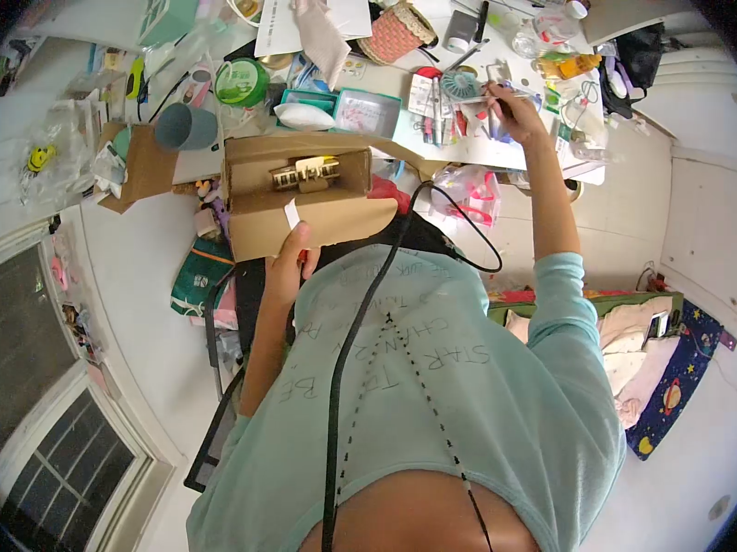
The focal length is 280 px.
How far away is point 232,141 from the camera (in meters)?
0.222

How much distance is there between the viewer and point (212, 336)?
2.601 ft

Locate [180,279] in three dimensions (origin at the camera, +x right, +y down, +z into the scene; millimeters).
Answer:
(-722, 11, 912)

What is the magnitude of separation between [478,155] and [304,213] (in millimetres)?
366

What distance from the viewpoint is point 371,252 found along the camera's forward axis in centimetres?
41.8

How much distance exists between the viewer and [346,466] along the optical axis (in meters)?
0.163

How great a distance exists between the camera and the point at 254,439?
0.671 ft

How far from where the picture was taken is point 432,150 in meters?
0.484

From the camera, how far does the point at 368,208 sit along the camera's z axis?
12.50 inches

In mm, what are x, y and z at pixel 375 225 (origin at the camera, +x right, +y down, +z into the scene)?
(9, -60, 328)

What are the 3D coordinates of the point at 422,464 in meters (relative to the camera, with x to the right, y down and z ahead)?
(0.037, 0.126, 0.156)

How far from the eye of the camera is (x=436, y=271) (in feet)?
1.330

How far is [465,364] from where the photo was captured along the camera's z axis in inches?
8.58

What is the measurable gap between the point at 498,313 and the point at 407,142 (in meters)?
0.752

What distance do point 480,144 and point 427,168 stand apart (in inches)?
19.66
